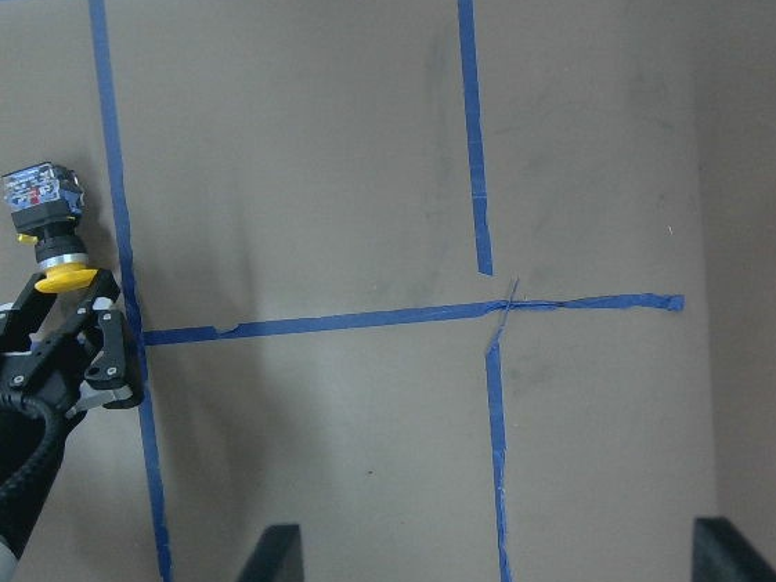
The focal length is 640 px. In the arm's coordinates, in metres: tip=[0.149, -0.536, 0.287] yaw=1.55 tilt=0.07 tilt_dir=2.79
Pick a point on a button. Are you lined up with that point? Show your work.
Button: pixel (42, 213)
Where the gripper would land: (457, 374)
Gap right in the image ≈ -0.260 m
Gap up in the image ≈ 0.112 m
Image right, in the arm's axes = (cos(yaw), sin(yaw)) = (cos(1.55), sin(1.55)) = (0.021, 1.000)
Image up, in the arm's axes = (-sin(yaw), cos(yaw)) = (-1.000, 0.021)
Move = gap right × image right + gap up × image up = -0.260 × (0.021, 1.000) + 0.112 × (-1.000, 0.021) = (-0.117, -0.258) m
Target = tip + move = (0.149, -0.536) + (-0.117, -0.258) = (0.032, -0.794) m
Length of the move = √((-0.117)² + (-0.258)²) = 0.283 m
Lined up (within 0.02 m)? 0.283 ≥ 0.02, so no
